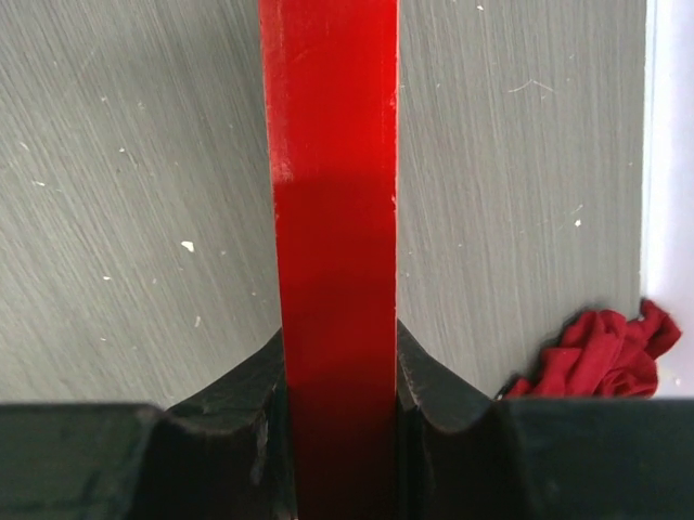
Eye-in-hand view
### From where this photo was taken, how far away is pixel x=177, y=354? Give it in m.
0.389

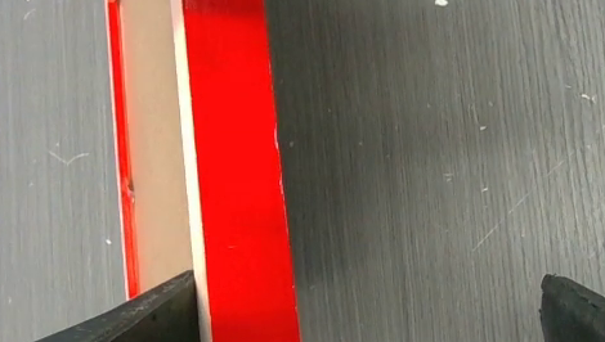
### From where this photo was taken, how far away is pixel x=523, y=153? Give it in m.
0.289

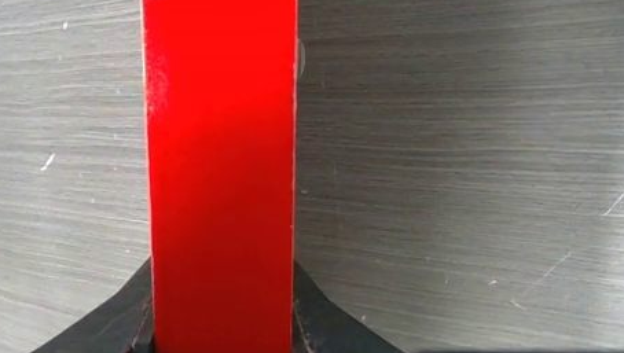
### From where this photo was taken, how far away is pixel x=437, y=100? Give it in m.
0.347

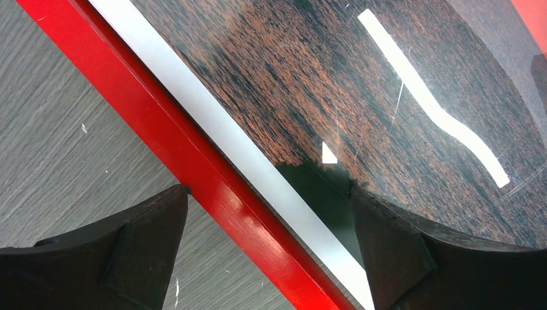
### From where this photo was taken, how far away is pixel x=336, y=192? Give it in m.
0.156

